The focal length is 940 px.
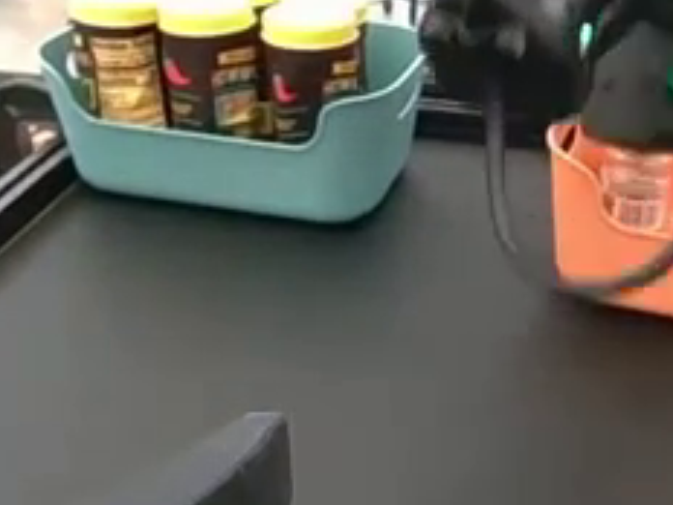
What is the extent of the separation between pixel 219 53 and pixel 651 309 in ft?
0.87

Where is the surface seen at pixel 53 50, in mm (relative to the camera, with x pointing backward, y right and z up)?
(-567, -155, 112)

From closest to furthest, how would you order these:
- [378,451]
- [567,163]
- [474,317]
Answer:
[378,451]
[567,163]
[474,317]

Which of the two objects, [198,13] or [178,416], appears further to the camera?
[198,13]

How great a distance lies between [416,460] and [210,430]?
0.09m

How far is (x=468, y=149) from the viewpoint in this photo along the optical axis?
2.090 ft

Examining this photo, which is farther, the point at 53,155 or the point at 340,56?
the point at 53,155

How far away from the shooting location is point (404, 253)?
20.20 inches

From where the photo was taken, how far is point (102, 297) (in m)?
0.48

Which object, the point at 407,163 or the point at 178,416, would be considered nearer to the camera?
the point at 178,416

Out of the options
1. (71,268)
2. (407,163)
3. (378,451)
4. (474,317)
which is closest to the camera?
(378,451)

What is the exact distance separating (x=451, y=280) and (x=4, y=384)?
0.21 m

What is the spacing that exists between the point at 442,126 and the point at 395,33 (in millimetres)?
99

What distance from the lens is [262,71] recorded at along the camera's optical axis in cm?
53.6

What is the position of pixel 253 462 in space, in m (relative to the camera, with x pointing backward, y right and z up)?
(-0.094, -0.008, -0.021)

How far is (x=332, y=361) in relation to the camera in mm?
431

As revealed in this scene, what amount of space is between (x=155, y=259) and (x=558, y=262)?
210 mm

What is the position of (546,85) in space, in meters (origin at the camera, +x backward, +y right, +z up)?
(-0.309, 0.070, 0.055)

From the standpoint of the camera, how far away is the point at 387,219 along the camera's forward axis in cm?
55.2

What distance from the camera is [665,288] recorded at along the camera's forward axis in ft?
1.43

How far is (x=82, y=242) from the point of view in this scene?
1.740ft

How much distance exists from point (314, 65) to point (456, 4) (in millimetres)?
224

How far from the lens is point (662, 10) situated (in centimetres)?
35.0
